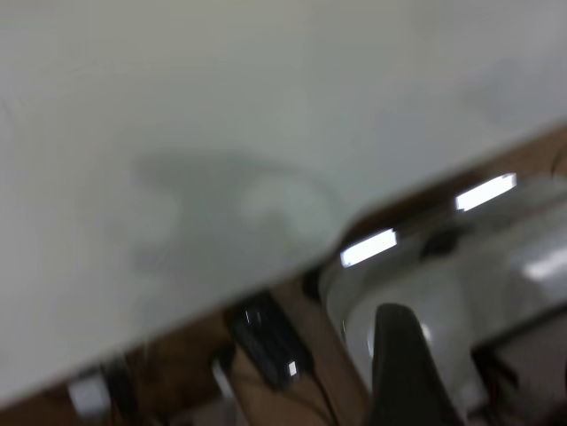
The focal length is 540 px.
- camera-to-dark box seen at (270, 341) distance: 51.4 inches.
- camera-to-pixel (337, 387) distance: 57.1 inches.
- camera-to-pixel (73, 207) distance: 18.0 inches.
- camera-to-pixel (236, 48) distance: 18.0 inches.
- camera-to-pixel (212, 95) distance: 18.1 inches.
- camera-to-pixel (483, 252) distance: 32.1 inches.
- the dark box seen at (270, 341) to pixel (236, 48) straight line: 37.6 inches.
